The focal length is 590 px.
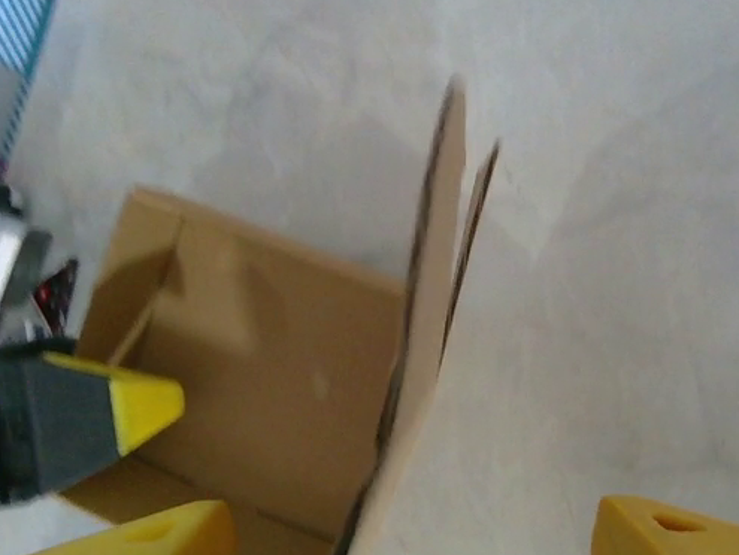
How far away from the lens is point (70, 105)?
0.544 meters

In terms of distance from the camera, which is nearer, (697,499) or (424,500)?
(697,499)

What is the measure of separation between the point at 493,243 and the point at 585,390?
83 millimetres

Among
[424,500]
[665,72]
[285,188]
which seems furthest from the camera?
[285,188]

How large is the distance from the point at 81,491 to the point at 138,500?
26 mm

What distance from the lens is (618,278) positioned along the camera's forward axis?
0.823 ft

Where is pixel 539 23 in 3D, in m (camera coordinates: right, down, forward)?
(0.085, -0.126, 0.293)

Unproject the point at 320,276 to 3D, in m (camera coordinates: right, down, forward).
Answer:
(-0.025, 0.000, 0.308)

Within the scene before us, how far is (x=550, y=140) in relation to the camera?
280 millimetres

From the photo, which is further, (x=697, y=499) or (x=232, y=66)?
(x=232, y=66)

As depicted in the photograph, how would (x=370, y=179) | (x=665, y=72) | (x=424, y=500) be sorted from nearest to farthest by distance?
(x=665, y=72)
(x=424, y=500)
(x=370, y=179)

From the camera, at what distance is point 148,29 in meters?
0.491

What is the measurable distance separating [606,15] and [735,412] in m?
0.187

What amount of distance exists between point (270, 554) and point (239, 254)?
152 mm

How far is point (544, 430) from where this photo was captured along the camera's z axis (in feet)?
0.847

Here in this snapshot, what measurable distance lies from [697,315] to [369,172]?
18.8cm

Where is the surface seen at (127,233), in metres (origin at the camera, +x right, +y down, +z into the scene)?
(-0.111, -0.020, 0.278)

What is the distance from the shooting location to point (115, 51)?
1.689 feet

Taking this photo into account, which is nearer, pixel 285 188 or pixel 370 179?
pixel 370 179

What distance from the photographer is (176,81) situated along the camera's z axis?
1.502ft

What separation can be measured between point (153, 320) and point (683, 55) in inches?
11.16

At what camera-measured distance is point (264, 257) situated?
1.025ft

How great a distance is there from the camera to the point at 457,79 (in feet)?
1.029
